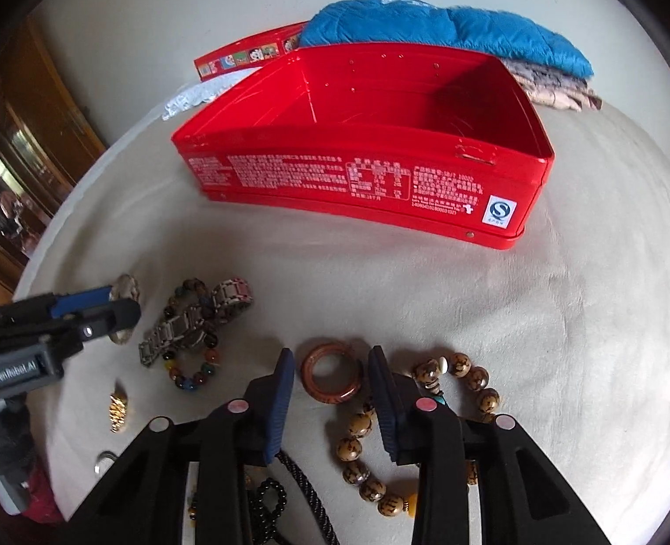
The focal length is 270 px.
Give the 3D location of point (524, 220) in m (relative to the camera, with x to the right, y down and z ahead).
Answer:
(0.104, -0.030, 0.120)

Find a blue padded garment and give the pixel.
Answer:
[444,28]

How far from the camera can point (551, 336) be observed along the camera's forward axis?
0.107m

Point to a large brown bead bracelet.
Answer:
(487, 401)

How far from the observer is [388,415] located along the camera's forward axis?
73 mm

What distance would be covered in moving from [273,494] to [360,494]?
0.042 m

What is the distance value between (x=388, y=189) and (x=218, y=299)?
0.364 feet

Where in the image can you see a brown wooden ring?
[331,374]

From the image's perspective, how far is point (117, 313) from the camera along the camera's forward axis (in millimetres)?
115

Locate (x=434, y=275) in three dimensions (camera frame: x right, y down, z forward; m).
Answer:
(0.053, 0.001, 0.139)

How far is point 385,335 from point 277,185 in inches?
4.52

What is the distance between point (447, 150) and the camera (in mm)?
104

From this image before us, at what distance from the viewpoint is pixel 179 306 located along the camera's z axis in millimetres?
158

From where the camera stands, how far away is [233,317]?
0.145 m

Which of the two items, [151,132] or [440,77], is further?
[151,132]

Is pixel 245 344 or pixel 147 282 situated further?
pixel 147 282

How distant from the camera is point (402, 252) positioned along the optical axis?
0.491 feet

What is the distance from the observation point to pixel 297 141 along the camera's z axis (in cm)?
13.1

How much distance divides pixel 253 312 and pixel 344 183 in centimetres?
8.9

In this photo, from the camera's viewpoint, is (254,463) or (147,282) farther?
(147,282)
